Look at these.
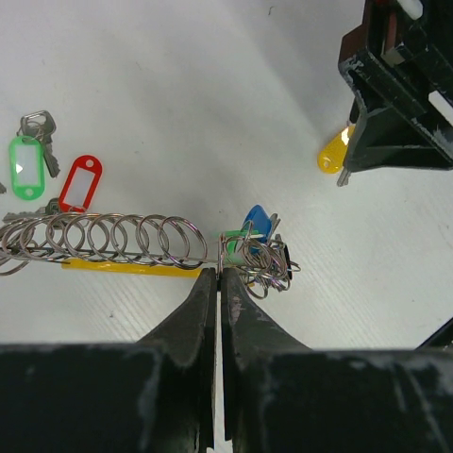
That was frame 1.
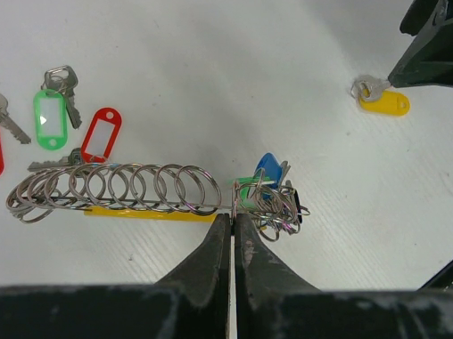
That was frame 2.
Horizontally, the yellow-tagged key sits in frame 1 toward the right.
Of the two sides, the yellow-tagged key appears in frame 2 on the right.
